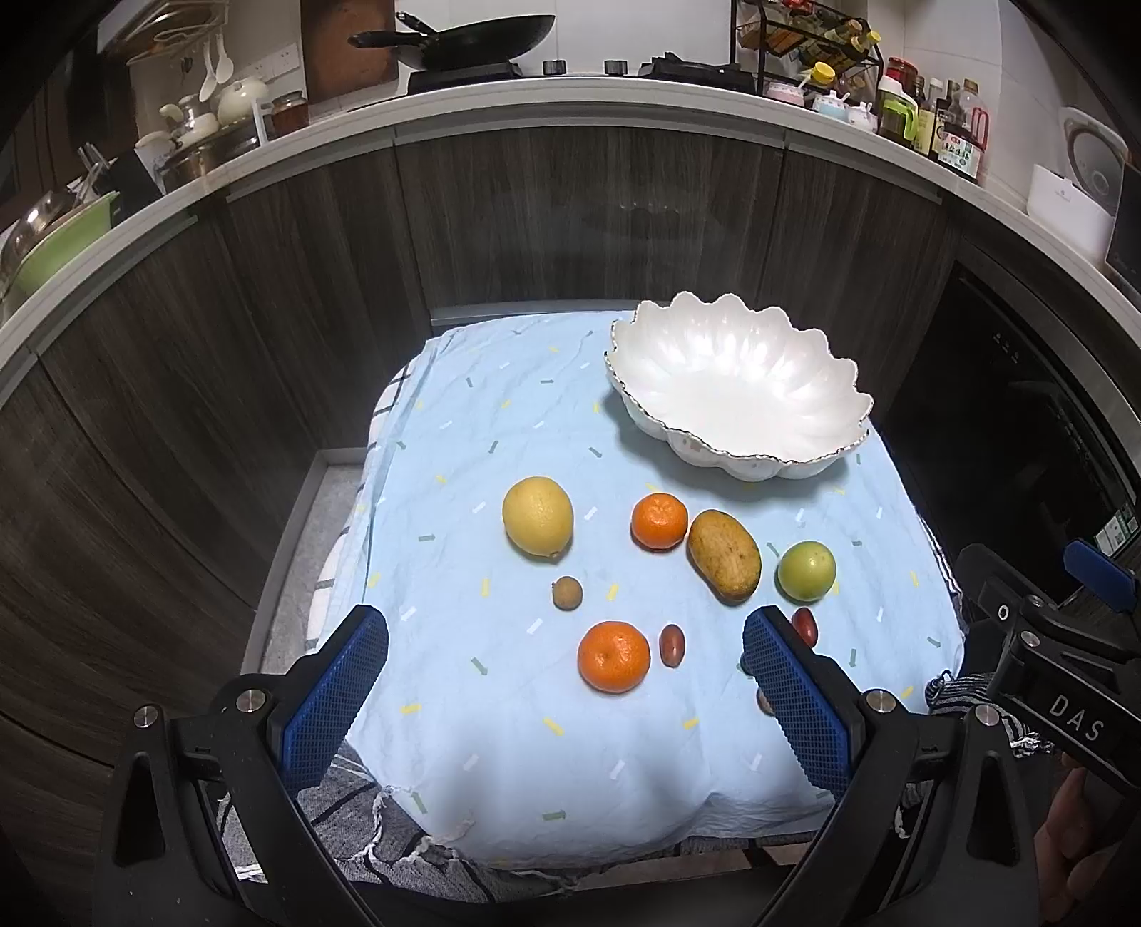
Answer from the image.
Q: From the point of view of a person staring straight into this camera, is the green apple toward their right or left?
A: left
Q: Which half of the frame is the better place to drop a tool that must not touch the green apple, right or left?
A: left
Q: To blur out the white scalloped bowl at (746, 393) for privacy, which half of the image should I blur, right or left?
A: right
